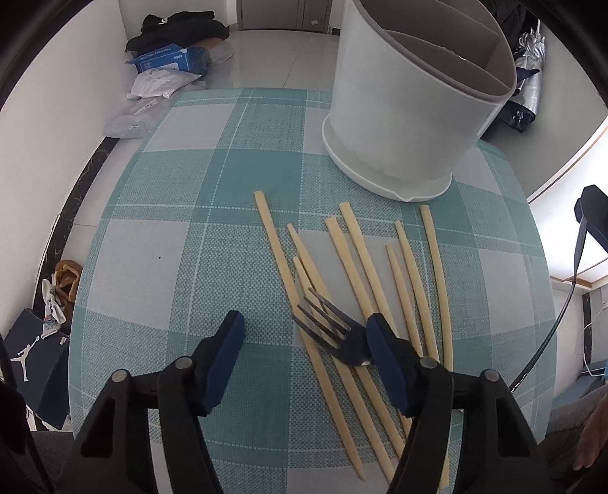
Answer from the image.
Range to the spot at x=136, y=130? 64.0 cm
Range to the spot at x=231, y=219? 14.3 cm
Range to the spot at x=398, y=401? 6.7 cm
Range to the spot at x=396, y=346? 8.4 cm
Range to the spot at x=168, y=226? 13.7 cm
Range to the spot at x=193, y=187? 15.0 cm
